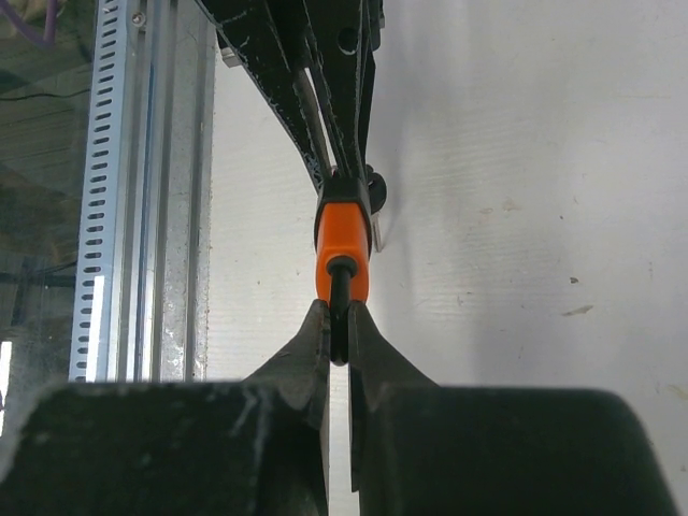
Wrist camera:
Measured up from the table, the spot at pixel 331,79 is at twelve centimetres.
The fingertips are eleven centimetres off the table.
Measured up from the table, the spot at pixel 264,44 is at thirteen centimetres.
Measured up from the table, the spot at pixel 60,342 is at zero centimetres.
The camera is twenty-five centimetres above the table.
